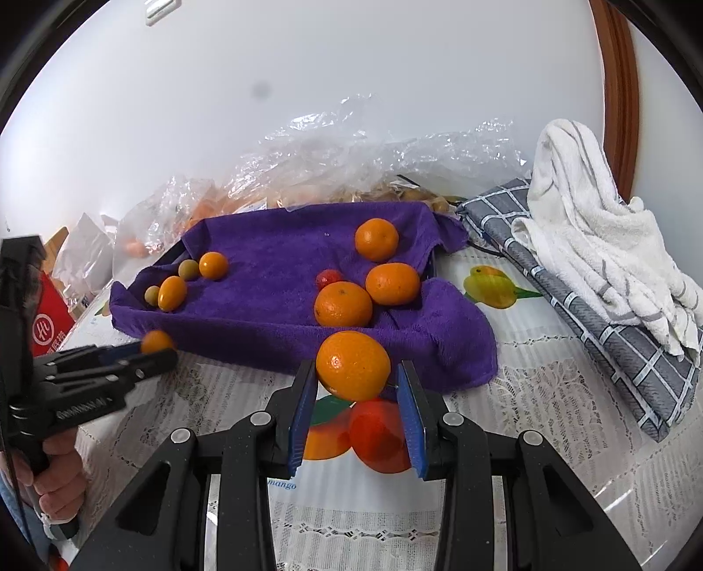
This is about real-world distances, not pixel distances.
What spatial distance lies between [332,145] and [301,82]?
0.126m

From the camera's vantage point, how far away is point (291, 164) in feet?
1.178

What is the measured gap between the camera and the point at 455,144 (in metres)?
0.251

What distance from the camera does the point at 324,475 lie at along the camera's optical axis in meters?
0.123

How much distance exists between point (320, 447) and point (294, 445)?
78 mm

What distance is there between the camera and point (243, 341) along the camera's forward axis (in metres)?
0.173

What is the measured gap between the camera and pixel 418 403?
86 millimetres

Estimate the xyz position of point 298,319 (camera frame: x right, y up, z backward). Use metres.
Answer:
(-0.047, -0.016, -0.214)

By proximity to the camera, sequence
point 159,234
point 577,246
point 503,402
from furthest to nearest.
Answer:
1. point 159,234
2. point 577,246
3. point 503,402

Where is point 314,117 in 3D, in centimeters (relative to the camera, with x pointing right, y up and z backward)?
(-5.8, 24.9, -30.9)

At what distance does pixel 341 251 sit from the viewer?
284 millimetres

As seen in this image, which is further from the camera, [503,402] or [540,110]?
[540,110]

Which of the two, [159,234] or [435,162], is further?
[159,234]

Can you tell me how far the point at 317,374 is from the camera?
113mm

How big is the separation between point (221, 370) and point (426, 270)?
0.599 ft

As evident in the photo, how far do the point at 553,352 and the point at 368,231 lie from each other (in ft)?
0.624

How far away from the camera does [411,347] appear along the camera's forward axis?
144 millimetres

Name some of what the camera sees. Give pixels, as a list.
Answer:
- grey checked cloth (615, 347)
- tiny red fruit (328, 278)
- white towel (602, 237)
